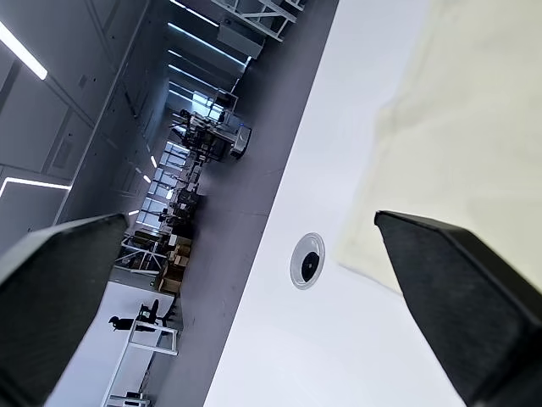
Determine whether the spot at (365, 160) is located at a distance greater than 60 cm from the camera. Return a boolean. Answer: false
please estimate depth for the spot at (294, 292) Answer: 29.8 cm
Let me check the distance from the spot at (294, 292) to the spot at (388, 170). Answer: 16.7 cm
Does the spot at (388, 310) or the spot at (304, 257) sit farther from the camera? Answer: the spot at (304, 257)
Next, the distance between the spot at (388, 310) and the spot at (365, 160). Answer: 14.8 cm
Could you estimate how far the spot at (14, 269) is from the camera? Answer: 5.1 cm
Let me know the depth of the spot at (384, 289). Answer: 18.5 cm
